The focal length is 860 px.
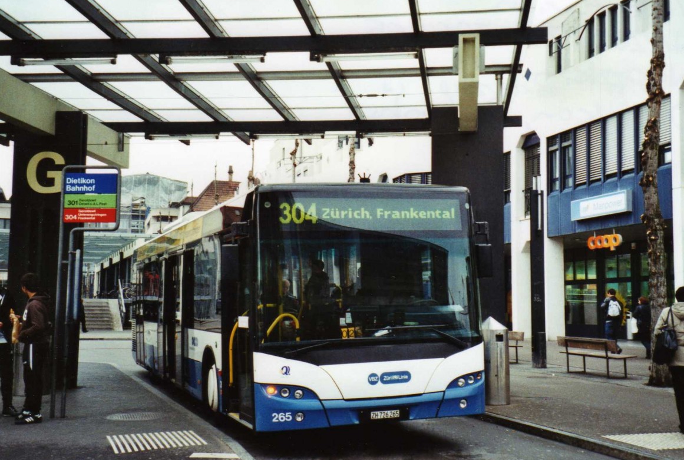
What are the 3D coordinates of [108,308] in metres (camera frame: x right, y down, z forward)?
(-12.32, 4.16, 45.25)

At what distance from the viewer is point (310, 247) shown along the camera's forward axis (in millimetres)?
8196

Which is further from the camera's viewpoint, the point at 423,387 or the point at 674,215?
the point at 674,215

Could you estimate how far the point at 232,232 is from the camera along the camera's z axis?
8495 millimetres

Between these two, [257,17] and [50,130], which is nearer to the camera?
[257,17]

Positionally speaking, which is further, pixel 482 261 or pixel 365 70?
pixel 365 70

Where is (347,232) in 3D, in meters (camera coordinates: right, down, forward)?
(0.05, 0.02, 8.34)

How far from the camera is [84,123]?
531 inches

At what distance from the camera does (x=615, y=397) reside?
12889 mm

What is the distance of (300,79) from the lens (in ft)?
41.8

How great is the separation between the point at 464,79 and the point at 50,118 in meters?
6.47

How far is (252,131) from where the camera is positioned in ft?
49.0

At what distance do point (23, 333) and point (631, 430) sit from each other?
23.4 ft

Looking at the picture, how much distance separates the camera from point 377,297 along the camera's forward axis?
26.8 feet

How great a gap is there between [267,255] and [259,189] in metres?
0.66

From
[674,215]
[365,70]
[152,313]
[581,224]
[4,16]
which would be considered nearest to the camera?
[4,16]

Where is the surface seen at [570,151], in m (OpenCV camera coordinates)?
(7.69, -2.66, 28.93)

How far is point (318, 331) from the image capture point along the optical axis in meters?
8.02

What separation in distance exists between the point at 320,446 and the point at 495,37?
5683 millimetres

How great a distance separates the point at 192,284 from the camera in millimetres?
11513

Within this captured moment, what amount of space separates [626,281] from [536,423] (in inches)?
797

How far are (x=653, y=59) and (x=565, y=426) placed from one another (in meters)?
7.20

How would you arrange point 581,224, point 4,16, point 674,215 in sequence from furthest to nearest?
point 581,224, point 674,215, point 4,16
